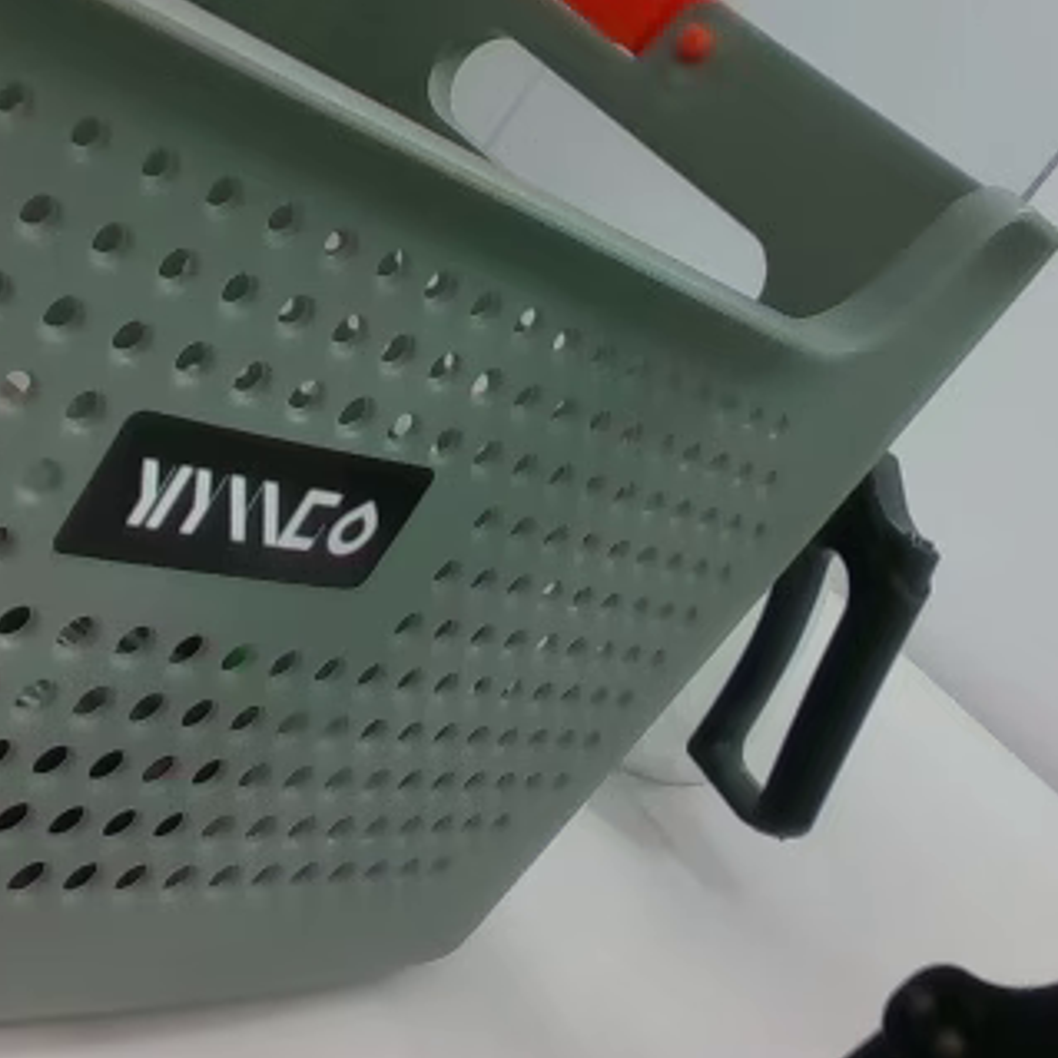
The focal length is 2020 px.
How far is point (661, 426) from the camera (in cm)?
31.4
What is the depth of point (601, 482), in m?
0.313
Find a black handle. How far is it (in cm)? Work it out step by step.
Position in the image: (870, 535)
Edge pixels: (736, 811), (901, 485)
Apparent size = √((901 − 736)² + (811 − 485)²) = 365 px
Actual size ≈ 10.0 cm
Depth = focal length × actual size ÷ apparent size = 2020 × 10.0 ÷ 365 = 55.3 cm
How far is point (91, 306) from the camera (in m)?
0.224
